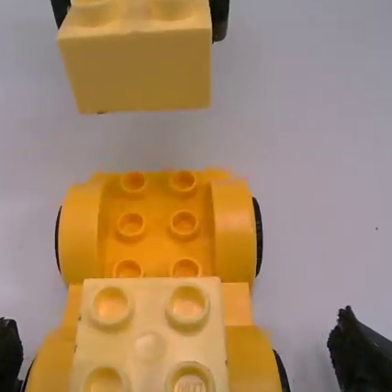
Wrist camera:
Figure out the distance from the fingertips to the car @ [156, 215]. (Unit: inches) 1.4 inches.
